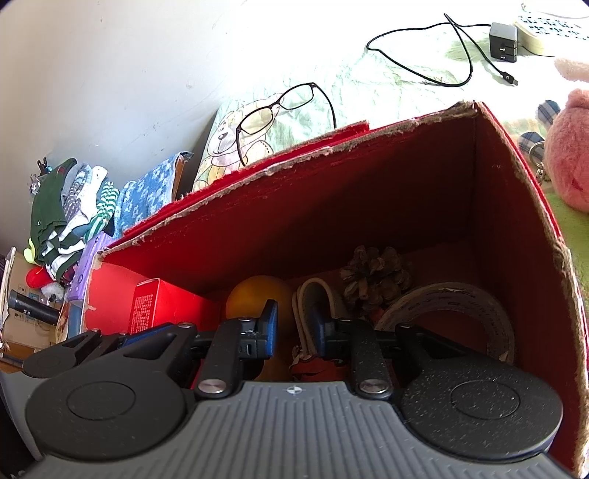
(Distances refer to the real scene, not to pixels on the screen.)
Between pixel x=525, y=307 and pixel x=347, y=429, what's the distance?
9.9 centimetres
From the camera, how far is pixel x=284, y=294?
19.9 centimetres
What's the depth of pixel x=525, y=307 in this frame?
8.5 centimetres
